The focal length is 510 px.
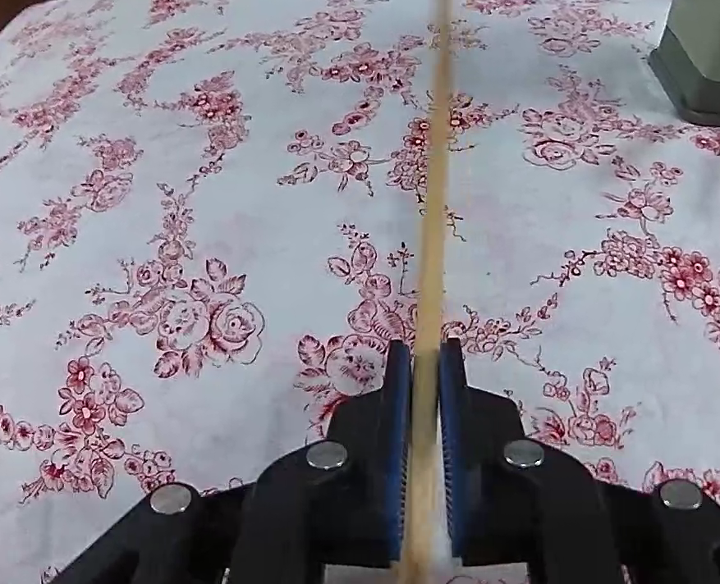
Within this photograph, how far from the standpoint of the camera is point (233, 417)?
130mm

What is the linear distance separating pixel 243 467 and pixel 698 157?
19.8 cm

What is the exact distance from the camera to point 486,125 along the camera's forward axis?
18.2 cm

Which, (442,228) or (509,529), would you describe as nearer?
(509,529)

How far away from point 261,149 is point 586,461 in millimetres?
151

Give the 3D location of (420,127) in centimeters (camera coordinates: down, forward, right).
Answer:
(-6.2, 18.4, 2.2)

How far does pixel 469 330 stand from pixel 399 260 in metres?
0.031

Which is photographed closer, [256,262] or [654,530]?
[654,530]

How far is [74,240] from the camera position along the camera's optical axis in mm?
167

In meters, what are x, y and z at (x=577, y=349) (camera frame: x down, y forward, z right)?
(0.017, 0.132, 0.060)

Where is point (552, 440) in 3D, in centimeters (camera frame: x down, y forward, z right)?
(3.9, 11.9, 4.8)

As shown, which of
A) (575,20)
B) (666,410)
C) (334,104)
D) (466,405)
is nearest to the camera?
(466,405)

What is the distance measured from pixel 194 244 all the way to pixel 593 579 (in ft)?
0.484

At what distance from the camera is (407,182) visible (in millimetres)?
169

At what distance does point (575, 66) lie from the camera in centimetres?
20.1

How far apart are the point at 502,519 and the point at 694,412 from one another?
83mm

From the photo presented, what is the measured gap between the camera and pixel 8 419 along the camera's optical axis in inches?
5.12

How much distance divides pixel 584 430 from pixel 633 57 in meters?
0.190

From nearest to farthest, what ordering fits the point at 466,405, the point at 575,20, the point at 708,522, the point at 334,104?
the point at 708,522 < the point at 466,405 < the point at 334,104 < the point at 575,20

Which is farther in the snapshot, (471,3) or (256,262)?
(471,3)

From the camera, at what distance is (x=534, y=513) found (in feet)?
0.223

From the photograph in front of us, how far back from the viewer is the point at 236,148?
185 mm

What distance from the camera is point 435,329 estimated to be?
0.134 meters
